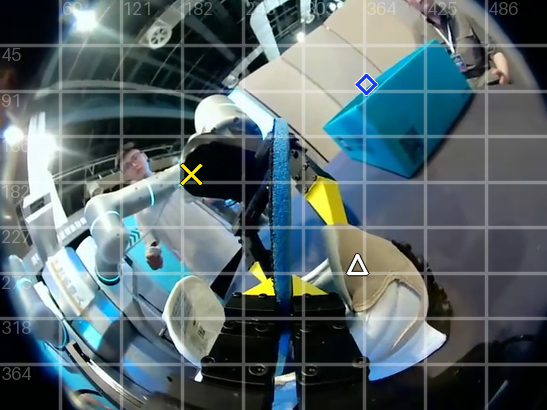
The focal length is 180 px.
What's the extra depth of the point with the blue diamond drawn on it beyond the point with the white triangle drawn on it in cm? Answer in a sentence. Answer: The difference in camera distance, the point with the blue diamond drawn on it minus the point with the white triangle drawn on it, is 157.1 centimeters.
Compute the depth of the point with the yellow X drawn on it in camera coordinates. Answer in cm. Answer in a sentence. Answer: The point with the yellow X drawn on it sits 15.9 centimeters from the camera.
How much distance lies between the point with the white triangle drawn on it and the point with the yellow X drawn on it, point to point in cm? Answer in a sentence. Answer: In the real scene, the point with the white triangle drawn on it and the point with the yellow X drawn on it are separated by 16.3 centimeters, point to point.
